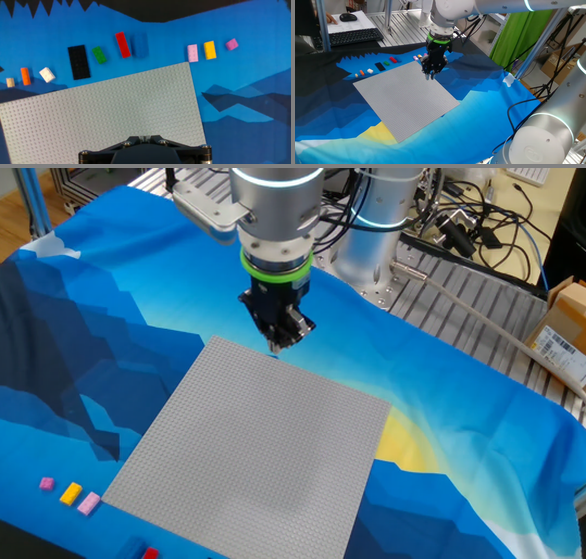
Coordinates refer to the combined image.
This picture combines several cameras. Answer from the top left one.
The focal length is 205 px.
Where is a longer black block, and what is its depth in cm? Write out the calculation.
Position in the image: (78, 61)
Edge pixels: (75, 46), (82, 78)
Apparent size = √((82 − 75)² + (78 − 46)²) = 33 px
Real size ≈ 6.4 cm
Distance from the camera = focal length × real size ÷ apparent size = 205 × 6.4 ÷ 33 = 39.8 cm
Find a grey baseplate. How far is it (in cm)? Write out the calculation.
Position in the image: (113, 105)
Edge pixels: (6, 143), (197, 102)
Apparent size = √((197 − 6)² + (143 − 102)²) = 195 px
Real size ≈ 37.9 cm
Distance from the camera = focal length × real size ÷ apparent size = 205 × 37.9 ÷ 195 = 39.8 cm
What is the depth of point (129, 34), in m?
0.411
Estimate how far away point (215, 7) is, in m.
0.418
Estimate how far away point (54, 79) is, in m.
0.403
